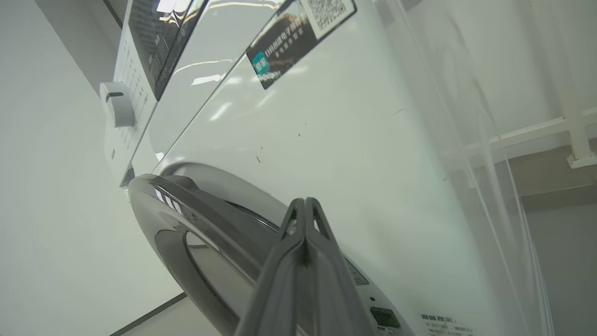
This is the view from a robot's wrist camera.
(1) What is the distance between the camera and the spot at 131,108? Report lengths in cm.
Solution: about 25.6 cm
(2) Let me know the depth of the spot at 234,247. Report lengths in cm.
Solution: about 14.1 cm
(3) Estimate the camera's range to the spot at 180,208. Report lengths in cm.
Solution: about 16.4 cm
